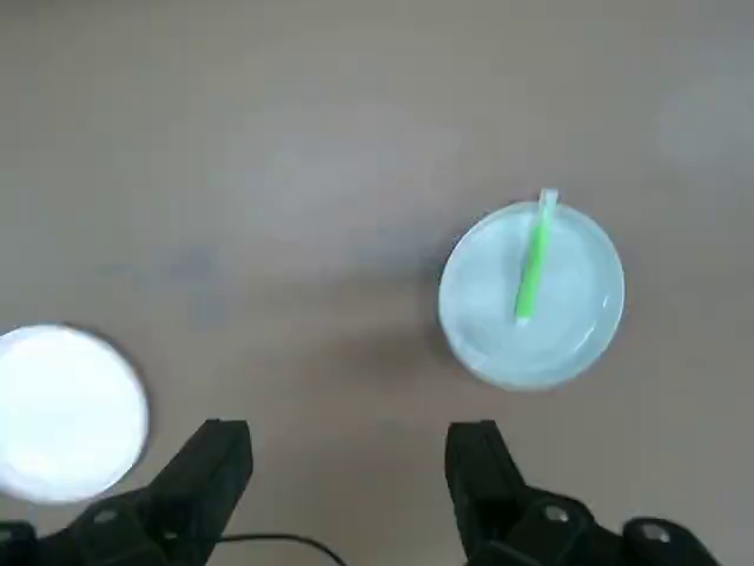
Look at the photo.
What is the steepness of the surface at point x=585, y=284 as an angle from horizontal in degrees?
6

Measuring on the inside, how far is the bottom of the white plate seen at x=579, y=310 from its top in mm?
11

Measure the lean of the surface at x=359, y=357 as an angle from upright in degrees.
90

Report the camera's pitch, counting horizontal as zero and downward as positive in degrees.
84

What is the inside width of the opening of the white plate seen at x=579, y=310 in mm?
175

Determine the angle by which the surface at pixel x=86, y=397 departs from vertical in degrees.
89

